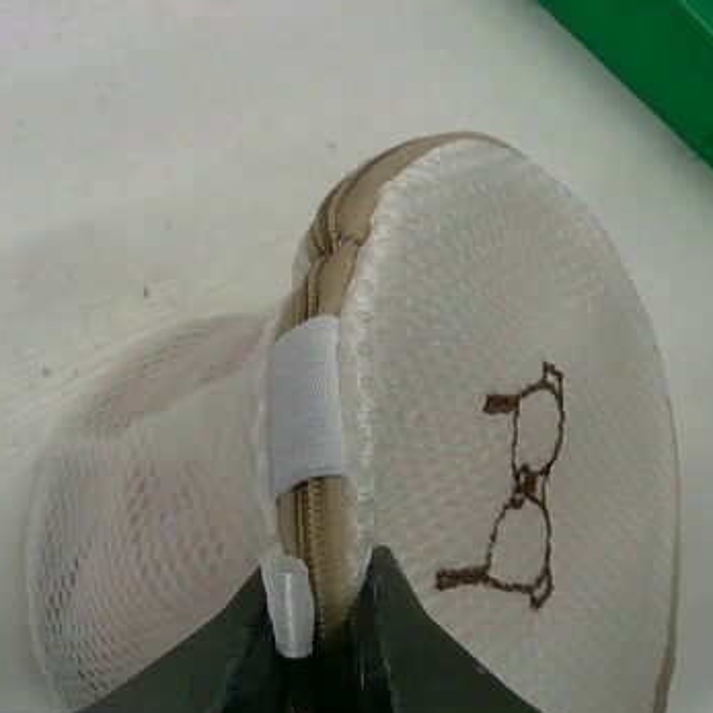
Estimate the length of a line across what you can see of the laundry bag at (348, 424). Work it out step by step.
Actual size ~ 18.8 cm
Edges: (76, 415), (672, 435)
Size in the image = sqrt((672 - 76)**2 + (435 - 415)**2) = 596 px
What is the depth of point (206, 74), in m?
0.307
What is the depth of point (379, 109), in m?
0.341
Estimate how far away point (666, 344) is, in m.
0.399
